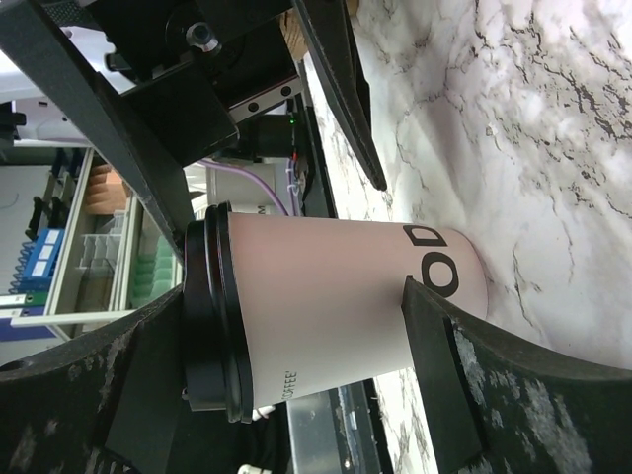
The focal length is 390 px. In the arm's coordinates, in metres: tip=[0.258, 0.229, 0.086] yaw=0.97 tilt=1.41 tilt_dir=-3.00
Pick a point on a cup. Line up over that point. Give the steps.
Cup: at (303, 298)
Going straight down, the gripper lands at: (456, 281)
Offset right in the picture ≈ 0.015 m, after correcting for the viewing angle (in raw pixels, the point is left of the landing spot)
Offset up in the picture ≈ -0.001 m
Picture right, in the arm's axes = (cos(yaw), sin(yaw)) = (cos(0.97), sin(0.97)) = (0.565, 0.825)
Picture up, in the arm's axes = (-sin(yaw), cos(yaw)) = (-0.825, 0.565)
Move = offset right · picture right + offset up · picture up = 0.015 · (0.565, 0.825) + (-0.001) · (-0.825, 0.565) = (0.009, 0.012) m
Target = tip + move = (0.258, 0.229) + (0.009, 0.012) = (0.267, 0.241) m
Distance to move = √(0.009² + 0.012²) = 0.015 m
Lined up already (within 0.02 m)? 0.015 < 0.02, so yes
